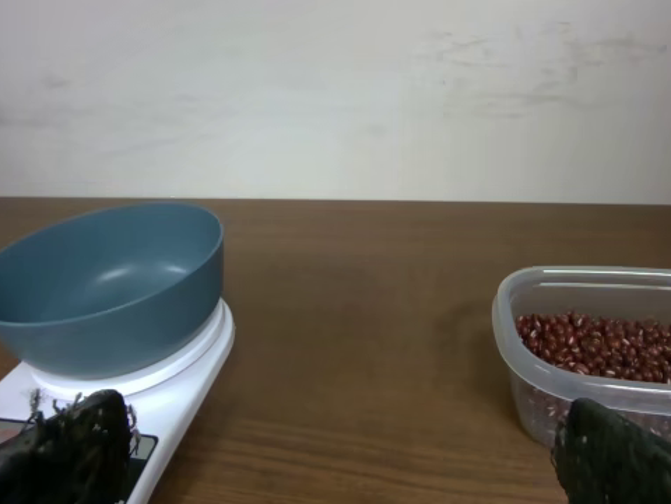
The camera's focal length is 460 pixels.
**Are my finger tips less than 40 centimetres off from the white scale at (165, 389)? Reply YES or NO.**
YES

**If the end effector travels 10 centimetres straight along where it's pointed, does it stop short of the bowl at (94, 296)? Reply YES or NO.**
YES

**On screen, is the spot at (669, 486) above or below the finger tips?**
The spot at (669, 486) appears below the finger tips in the picture.

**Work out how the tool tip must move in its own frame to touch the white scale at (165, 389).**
Move 12.7 centimetres left, 14.3 centimetres down and 16.8 centimetres forward.

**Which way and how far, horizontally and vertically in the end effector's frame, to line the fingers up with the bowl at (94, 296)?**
In the gripper's own frame, pointing the fingers straight at the bowl at (94, 296) calls for a shift of 21.4 centimetres left and 11.9 centimetres down.

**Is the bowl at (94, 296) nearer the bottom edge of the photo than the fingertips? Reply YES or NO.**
NO.

